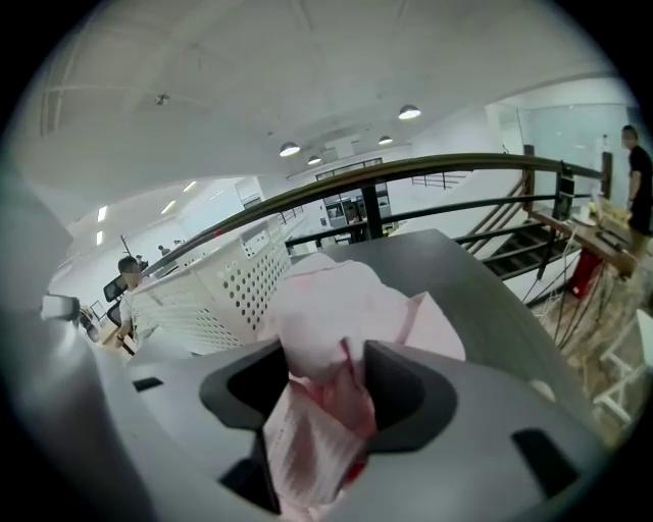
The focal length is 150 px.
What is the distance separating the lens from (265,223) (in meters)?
0.263

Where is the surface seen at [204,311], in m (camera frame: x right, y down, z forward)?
(-0.159, 0.061, 0.165)

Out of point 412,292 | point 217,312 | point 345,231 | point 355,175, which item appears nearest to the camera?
point 217,312

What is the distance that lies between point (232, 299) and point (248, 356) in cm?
13.5

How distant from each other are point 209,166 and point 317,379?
4044 mm

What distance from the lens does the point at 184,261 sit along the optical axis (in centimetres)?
36.8

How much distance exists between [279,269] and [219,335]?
16.4 centimetres

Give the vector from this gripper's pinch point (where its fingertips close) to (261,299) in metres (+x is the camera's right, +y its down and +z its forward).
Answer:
(-0.103, 0.005, 0.137)

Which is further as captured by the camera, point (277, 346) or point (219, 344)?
point (219, 344)

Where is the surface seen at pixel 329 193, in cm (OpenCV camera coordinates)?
(0.6, -30.0, 61.4)

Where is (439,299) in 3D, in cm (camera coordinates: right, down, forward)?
(21.3, 6.6, 25.4)

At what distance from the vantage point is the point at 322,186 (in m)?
0.599

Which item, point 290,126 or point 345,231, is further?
point 290,126

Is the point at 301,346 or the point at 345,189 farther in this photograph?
the point at 345,189

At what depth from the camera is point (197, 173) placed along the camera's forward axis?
2.248 m

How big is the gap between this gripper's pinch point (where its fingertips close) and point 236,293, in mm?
141

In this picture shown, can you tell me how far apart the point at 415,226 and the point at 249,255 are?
2.305 m

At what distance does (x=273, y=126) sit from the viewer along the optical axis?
3.235m

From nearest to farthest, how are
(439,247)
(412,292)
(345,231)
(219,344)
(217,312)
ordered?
(217,312) → (219,344) → (412,292) → (439,247) → (345,231)

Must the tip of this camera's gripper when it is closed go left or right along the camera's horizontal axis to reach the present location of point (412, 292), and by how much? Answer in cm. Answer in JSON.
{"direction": "right", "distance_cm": 18.5}

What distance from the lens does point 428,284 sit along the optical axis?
0.298 meters

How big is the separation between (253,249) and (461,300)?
376 millimetres

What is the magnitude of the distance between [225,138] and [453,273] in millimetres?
4492

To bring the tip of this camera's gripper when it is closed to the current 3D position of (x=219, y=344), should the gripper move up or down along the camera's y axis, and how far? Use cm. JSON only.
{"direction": "down", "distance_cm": 8.5}

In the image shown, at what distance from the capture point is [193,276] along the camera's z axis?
0.132 m

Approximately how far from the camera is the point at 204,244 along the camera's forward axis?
1.322 feet

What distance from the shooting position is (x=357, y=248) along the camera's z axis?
567 millimetres
